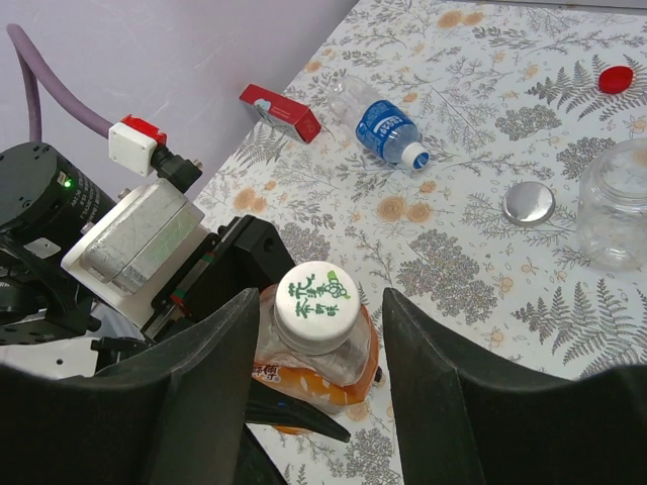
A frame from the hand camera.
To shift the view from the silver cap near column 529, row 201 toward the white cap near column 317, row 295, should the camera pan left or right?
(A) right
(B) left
B
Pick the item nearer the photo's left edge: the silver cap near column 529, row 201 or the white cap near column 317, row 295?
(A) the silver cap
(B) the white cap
B
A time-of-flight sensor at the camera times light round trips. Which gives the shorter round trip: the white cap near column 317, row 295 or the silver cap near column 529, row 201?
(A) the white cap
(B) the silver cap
A
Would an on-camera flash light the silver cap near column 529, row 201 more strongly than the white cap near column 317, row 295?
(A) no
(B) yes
A
